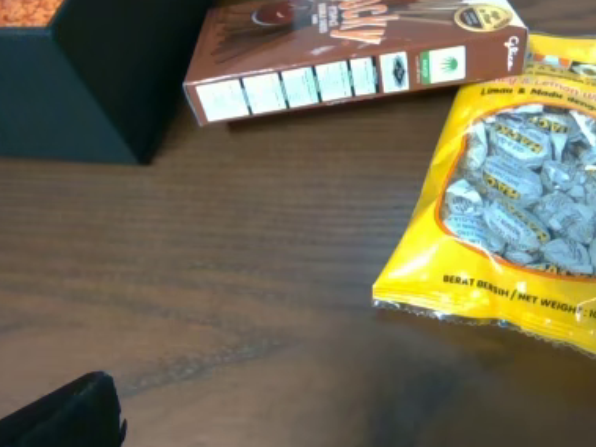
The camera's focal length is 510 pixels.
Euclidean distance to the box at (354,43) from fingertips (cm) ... 16.5
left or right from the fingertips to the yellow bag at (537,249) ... right
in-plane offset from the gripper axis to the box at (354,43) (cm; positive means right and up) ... -0.3, 5.0
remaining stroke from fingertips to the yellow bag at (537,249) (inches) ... 3.4
